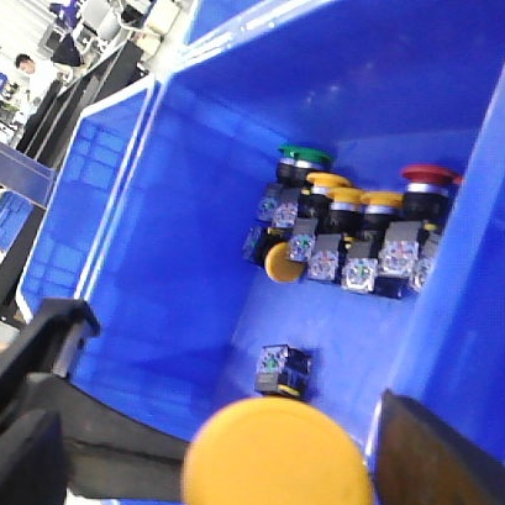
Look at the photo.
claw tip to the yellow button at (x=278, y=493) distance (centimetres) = 1.6
